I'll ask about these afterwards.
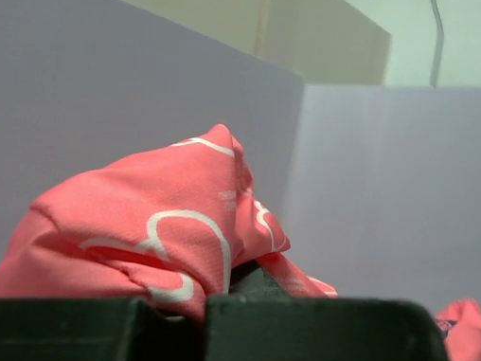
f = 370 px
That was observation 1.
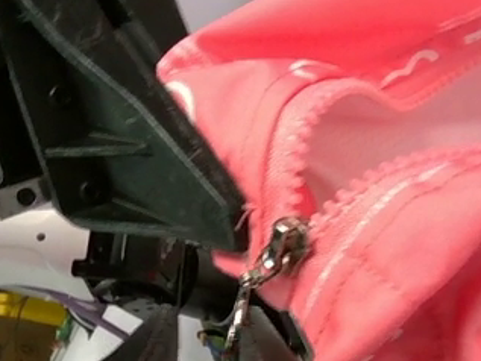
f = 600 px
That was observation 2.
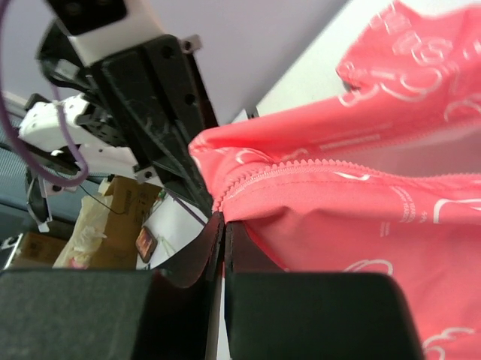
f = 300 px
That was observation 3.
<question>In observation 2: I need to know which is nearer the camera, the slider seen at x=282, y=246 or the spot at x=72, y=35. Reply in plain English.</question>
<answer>The slider seen at x=282, y=246 sits closer.</answer>
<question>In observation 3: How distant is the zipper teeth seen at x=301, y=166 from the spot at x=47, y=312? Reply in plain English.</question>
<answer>About 11.6 centimeters, straight-line.</answer>
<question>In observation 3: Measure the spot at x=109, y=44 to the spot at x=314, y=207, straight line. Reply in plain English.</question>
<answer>I get 16.4 centimeters.</answer>
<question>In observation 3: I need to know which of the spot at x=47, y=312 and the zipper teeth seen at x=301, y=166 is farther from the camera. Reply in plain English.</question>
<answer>I'd go with the zipper teeth seen at x=301, y=166.</answer>
